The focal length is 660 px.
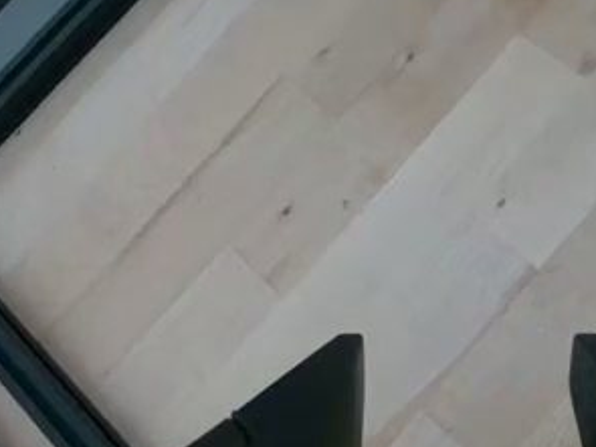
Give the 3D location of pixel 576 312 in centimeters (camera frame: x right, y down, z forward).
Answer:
(13.7, 4.4, 30.3)

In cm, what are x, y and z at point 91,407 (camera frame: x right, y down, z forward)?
(-10.8, 10.0, 37.1)

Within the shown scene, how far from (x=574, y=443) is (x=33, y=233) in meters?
0.326

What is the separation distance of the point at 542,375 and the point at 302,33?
23.8cm

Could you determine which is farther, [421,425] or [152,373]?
[152,373]

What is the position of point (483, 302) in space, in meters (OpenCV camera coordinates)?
(0.094, 0.040, 0.319)

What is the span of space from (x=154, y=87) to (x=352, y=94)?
124 millimetres

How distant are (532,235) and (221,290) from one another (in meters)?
0.169

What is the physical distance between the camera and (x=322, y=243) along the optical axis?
0.356 metres

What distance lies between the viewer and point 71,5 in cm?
43.6

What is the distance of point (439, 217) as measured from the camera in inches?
13.33

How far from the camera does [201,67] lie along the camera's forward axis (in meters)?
0.412

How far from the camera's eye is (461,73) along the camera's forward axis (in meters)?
0.357

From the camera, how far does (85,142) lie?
0.423 m

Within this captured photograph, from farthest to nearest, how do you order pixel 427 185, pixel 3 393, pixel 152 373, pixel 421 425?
pixel 3 393 → pixel 152 373 → pixel 427 185 → pixel 421 425

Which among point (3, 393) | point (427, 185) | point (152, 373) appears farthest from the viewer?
point (3, 393)

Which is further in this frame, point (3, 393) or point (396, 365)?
point (3, 393)

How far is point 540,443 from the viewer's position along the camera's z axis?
292 mm

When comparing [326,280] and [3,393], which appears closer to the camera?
[326,280]

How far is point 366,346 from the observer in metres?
0.333

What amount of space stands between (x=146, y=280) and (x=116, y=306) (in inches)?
0.88

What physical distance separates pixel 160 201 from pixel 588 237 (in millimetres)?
239

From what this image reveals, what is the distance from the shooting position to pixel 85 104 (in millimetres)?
431
